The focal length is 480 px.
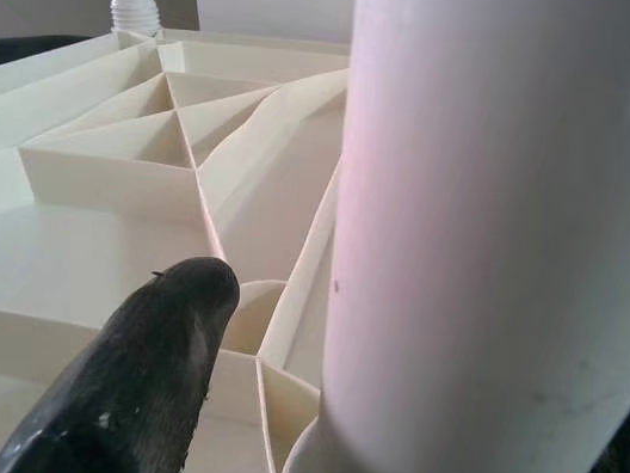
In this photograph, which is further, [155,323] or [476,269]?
[155,323]

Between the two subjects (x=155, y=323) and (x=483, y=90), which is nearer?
(x=483, y=90)

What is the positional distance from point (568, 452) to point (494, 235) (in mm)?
30

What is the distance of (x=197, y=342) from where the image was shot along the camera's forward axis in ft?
0.248

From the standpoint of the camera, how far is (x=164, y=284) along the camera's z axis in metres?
0.079

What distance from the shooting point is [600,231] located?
4.6 cm

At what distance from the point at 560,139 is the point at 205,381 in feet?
0.199

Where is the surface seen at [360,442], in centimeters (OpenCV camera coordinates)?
(0.6, 2.6, 6.1)

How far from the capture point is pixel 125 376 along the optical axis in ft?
0.203

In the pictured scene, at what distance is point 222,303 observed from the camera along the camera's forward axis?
3.46 inches

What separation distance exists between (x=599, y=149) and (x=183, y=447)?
6.3 cm

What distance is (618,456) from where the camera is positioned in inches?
2.39

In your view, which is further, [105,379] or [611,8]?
[105,379]

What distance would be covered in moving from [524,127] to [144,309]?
57 millimetres

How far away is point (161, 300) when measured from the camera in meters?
0.075

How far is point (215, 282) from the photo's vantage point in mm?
87

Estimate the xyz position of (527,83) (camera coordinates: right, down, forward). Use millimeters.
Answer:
(18, -13, 40)

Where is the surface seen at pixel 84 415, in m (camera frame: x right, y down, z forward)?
(-0.026, 0.020, 0.057)

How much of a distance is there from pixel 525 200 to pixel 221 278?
2.32 inches

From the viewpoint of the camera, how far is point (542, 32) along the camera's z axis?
1.60 inches
